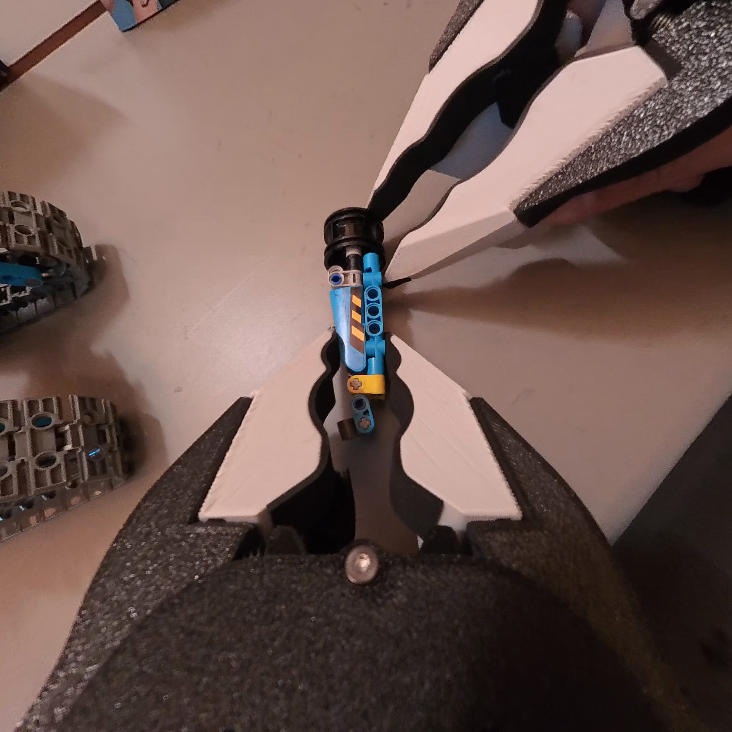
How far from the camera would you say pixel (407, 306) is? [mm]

Looks like 160 mm.

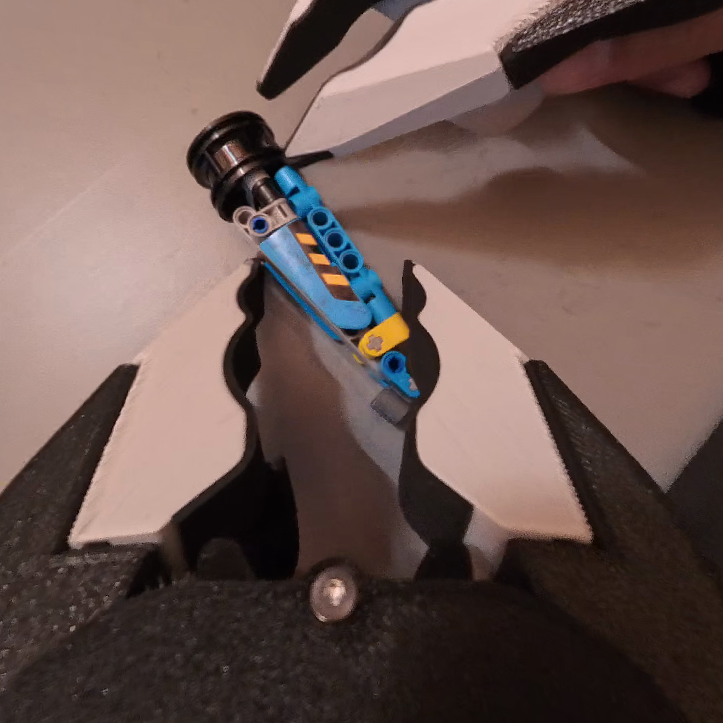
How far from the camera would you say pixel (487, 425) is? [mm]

Looks like 82 mm.

